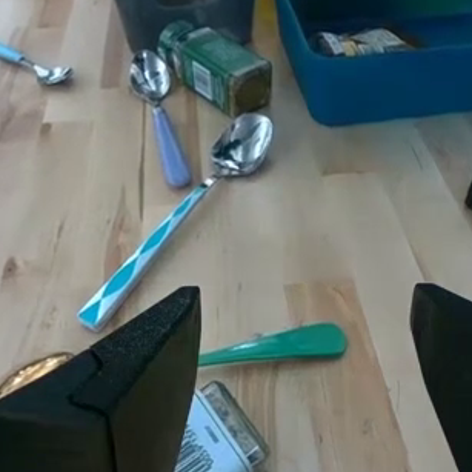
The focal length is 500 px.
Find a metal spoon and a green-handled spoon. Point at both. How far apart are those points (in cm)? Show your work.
Metal spoon: pixel (239, 151), depth ~ 37.0 cm
Green-handled spoon: pixel (314, 342), depth ~ 27.4 cm
Difference across the image ~ 12.6 cm
Depth difference = 37.0 - 27.4 = 9.6 cm
Distance = sqrt(difference across the image**2 + depth difference**2) = sqrt(12.6**2 + 9.6**2) = 15.8 cm
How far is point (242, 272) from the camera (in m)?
0.314
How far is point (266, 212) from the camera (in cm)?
34.8
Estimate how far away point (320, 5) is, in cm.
51.3
